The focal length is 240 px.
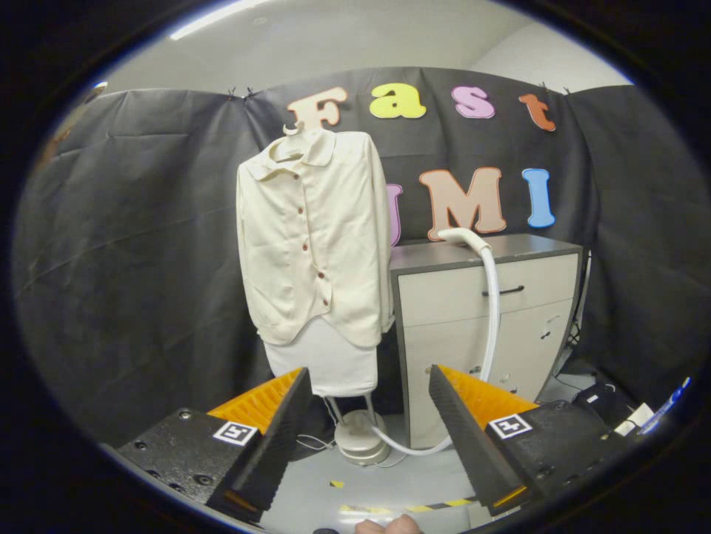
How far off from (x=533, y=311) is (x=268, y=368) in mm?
908

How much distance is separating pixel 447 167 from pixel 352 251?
0.593 metres

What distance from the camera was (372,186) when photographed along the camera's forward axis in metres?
0.552

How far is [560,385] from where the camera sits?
90.3 cm

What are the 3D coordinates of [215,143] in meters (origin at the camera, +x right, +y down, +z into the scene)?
(-0.563, -0.564, 0.722)

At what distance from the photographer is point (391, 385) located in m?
0.920

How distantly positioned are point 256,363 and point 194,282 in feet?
1.303

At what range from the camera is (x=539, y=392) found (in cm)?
55.3

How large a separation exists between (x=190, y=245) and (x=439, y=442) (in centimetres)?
120.8

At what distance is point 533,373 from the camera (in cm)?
53.8

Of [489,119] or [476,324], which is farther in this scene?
[489,119]

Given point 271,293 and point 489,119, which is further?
point 489,119

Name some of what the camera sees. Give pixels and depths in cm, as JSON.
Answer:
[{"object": "hanging shirt", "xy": [311, 237], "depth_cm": 57.7}]

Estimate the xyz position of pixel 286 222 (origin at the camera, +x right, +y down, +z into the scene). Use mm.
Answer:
(-176, -130, 589)

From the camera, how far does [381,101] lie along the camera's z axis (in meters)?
0.785

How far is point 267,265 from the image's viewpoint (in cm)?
61.0

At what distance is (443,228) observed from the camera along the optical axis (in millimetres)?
875
